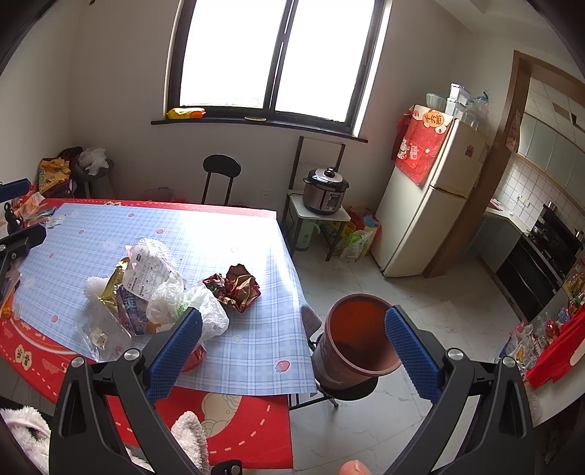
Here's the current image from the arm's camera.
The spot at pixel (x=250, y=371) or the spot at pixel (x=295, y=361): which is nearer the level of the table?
The spot at pixel (x=250, y=371)
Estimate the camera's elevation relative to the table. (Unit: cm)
~46.1 cm
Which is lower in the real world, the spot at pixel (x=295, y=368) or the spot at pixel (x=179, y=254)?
The spot at pixel (x=179, y=254)
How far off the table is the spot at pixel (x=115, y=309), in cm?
~4.6 cm
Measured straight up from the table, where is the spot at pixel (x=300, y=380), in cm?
~2.6 cm
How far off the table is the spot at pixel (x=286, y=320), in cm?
~3.0 cm
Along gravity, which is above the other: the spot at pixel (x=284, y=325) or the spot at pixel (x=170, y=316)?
The spot at pixel (x=170, y=316)
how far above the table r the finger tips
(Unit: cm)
~35.3 cm
